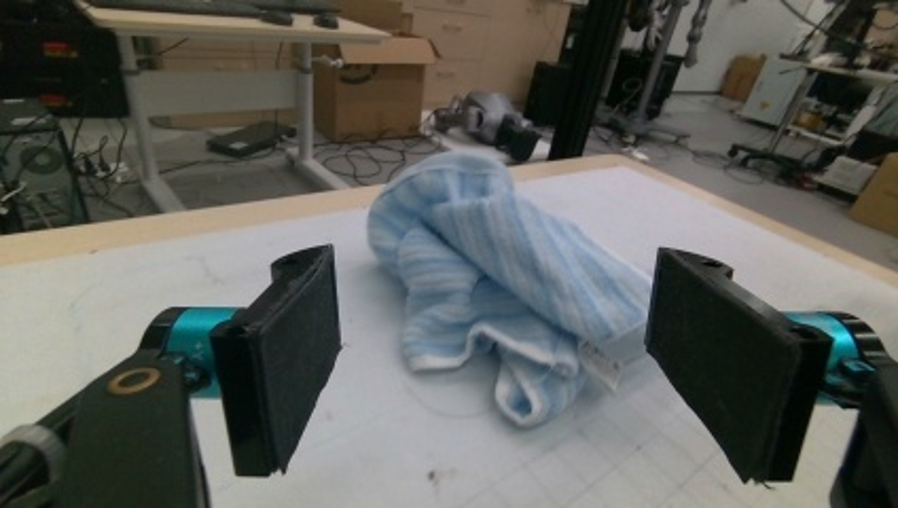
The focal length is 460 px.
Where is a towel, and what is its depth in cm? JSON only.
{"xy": [498, 267], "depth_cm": 25.4}
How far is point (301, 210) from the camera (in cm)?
39.7
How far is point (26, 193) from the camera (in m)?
1.16
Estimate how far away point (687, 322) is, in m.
0.09
